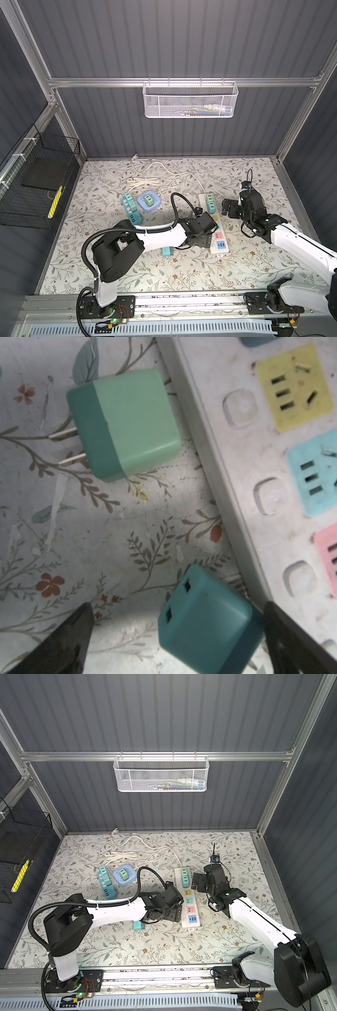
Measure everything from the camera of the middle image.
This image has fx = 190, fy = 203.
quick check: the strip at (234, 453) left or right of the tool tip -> right
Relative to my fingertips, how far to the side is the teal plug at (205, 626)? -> right by 0.6 in
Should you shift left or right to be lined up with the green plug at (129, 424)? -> left
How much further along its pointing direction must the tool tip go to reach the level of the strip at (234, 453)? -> 1.2 in
